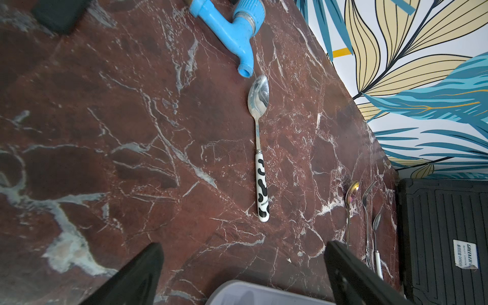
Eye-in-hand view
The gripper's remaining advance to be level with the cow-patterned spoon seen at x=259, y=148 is fifteen centimetres.
